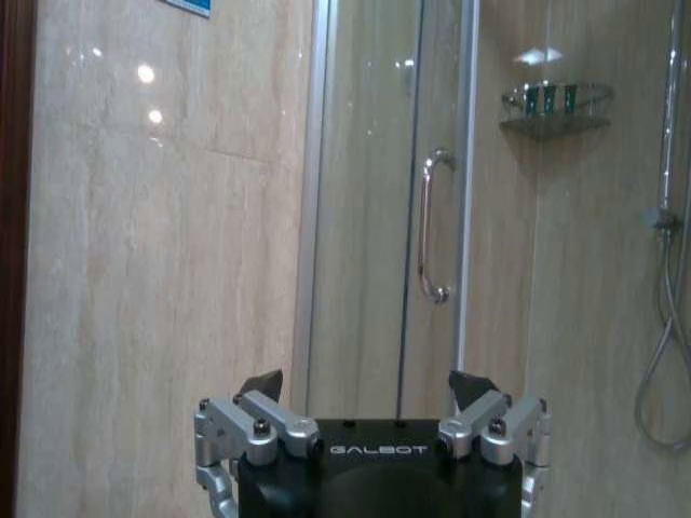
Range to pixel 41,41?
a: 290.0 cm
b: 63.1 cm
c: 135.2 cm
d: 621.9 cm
b: 63.1 cm
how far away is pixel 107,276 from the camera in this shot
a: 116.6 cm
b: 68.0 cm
b: 68.0 cm
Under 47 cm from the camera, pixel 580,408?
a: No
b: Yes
a: No
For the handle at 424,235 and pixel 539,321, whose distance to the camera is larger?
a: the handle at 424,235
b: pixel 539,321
b: pixel 539,321
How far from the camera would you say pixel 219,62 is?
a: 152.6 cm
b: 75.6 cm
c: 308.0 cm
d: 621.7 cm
b: 75.6 cm
